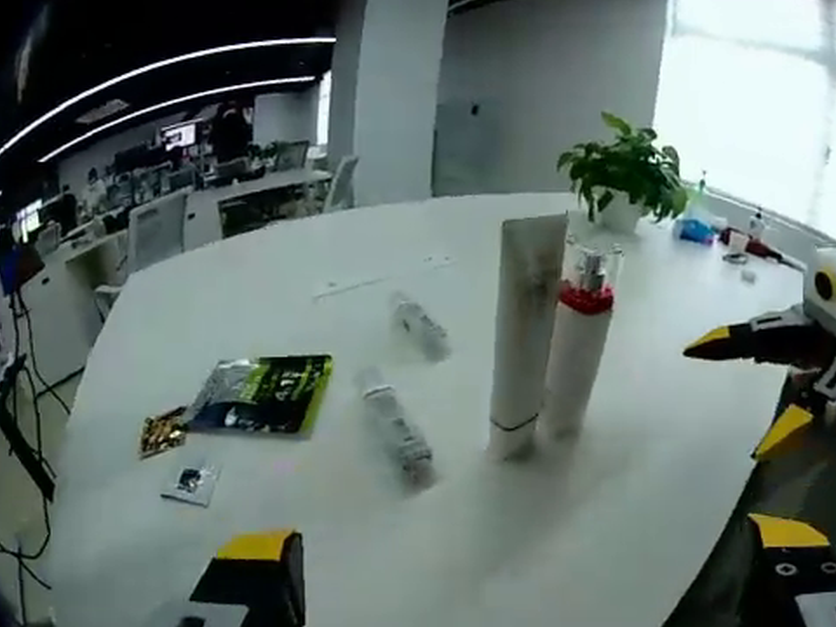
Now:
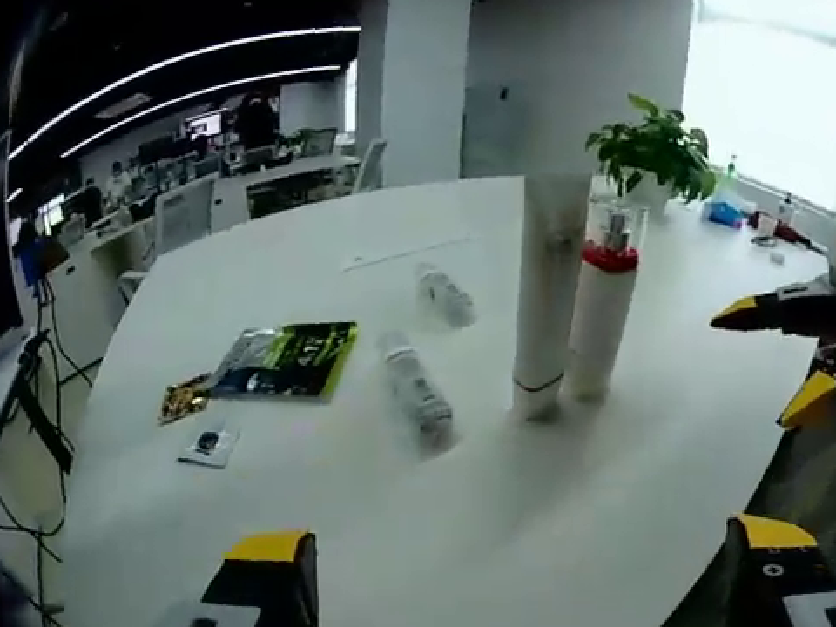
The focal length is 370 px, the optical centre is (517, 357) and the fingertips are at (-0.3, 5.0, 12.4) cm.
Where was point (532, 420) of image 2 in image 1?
[509, 459]
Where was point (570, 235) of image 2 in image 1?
[546, 279]
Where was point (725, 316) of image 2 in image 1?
[698, 346]
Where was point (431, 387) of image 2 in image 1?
[410, 428]
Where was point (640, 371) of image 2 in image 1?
[613, 402]
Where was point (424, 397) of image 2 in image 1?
[404, 438]
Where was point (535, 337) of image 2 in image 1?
[512, 378]
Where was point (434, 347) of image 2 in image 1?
[410, 382]
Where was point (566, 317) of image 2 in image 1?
[543, 358]
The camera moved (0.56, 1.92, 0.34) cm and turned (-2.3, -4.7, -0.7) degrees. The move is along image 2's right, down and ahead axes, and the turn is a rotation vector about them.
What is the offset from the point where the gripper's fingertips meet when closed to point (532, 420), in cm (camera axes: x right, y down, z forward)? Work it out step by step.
Match in image 1: (509, 459)
Lens distortion: too large to triangulate
Depth by eye ≈ 29.6 cm
Right of the camera = (x - centre x) · depth / focal length = (532 - 517) · 29.6 / 370 = 1.2 cm
Down from the camera = (y - centre y) · depth / focal length = (420 - 357) · 29.6 / 370 = 5.0 cm
Offset = (right, down, depth) - fingertips = (1.2, 5.0, 29.6) - (-0.3, 5.0, 12.4) = (1.5, 0.0, 17.2) cm
Would the fingertips close on that exact spot? no
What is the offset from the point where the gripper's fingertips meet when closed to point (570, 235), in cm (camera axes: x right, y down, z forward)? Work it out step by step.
Match in image 1: (546, 279)
Lens distortion: too large to triangulate
Depth by eye ≈ 22.0 cm
Right of the camera ≈ 3.3 cm
Down from the camera ≈ -7.6 cm
Offset = (right, down, depth) - fingertips = (3.3, -7.6, 22.0) - (-0.3, 5.0, 12.4) = (3.6, -12.6, 9.6) cm
Would the fingertips close on that exact spot? no
